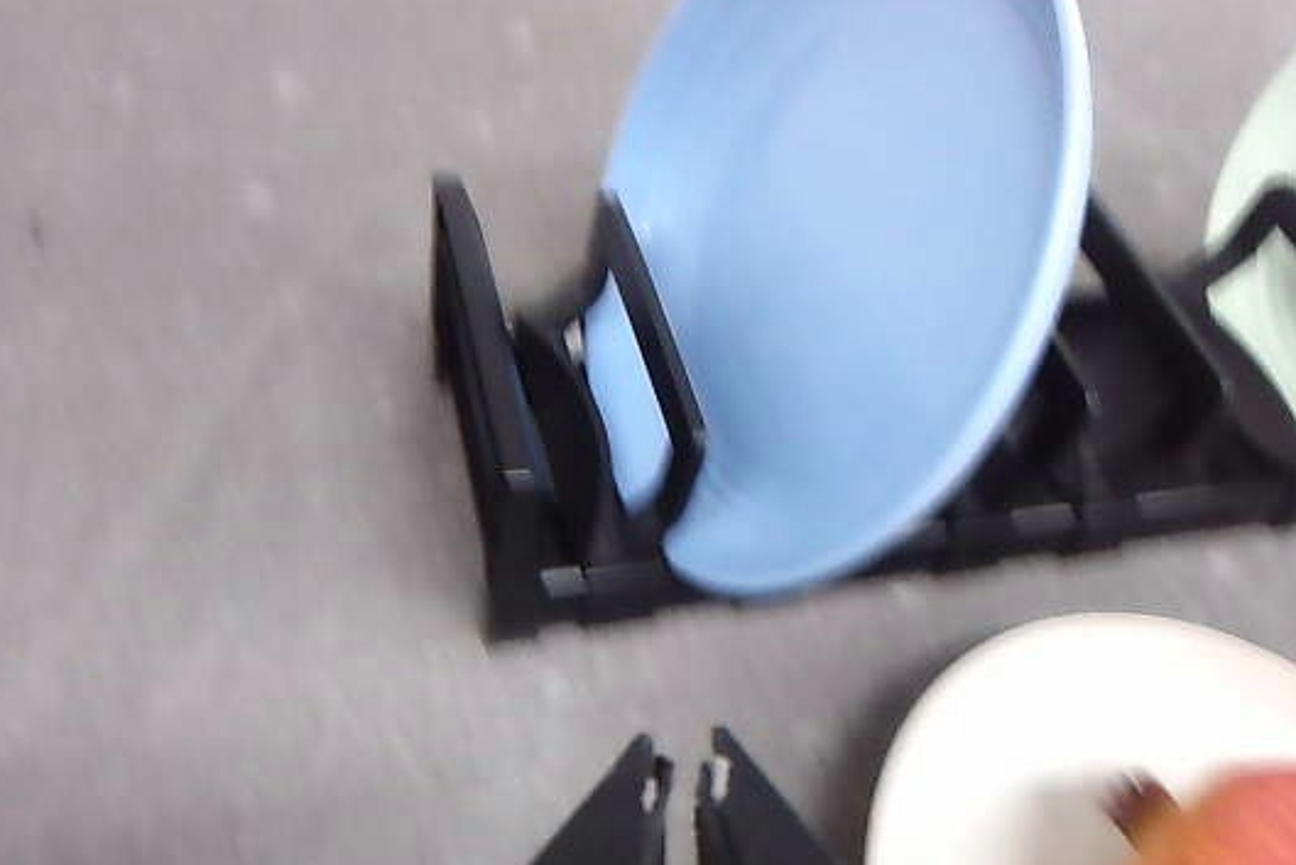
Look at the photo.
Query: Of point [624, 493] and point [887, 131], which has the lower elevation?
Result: point [624, 493]
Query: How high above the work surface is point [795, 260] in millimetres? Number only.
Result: 85
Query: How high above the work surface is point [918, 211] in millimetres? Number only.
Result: 125
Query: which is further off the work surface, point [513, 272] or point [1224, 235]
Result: point [1224, 235]
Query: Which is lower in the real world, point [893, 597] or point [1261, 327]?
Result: point [893, 597]
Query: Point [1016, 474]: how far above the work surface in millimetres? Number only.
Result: 36
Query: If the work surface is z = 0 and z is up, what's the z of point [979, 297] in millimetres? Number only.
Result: 130
